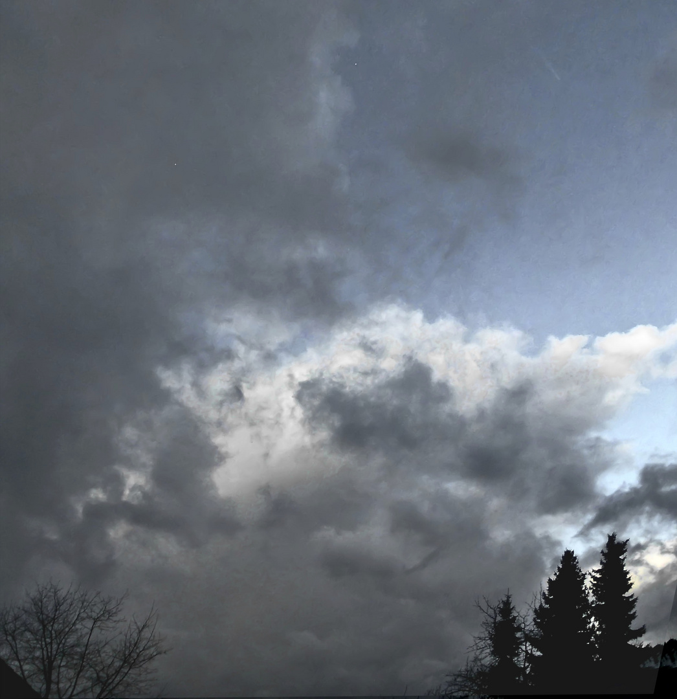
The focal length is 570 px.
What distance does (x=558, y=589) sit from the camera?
4938 centimetres

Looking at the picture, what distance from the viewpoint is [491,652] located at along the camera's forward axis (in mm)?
45562

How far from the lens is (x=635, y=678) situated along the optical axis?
4184 cm

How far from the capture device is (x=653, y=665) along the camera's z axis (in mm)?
43094

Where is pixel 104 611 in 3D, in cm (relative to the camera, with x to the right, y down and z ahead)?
(-1520, 1701, 3728)

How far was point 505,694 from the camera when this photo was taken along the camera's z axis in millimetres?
42719

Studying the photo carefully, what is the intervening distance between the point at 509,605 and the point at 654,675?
482 inches

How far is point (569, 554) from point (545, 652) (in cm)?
856

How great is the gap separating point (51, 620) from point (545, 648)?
121ft

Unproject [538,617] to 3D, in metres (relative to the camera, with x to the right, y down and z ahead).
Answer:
(17.25, 23.05, 49.41)

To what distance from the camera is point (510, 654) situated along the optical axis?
152 feet

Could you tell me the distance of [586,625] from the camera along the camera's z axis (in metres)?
48.0

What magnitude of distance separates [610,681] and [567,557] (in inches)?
402

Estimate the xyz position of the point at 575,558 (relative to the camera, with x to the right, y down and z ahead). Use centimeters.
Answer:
(2095, 1854, 5081)

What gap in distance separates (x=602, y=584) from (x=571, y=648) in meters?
7.99

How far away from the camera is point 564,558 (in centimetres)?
5069

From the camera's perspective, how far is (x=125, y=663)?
3356cm

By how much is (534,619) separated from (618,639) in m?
6.51
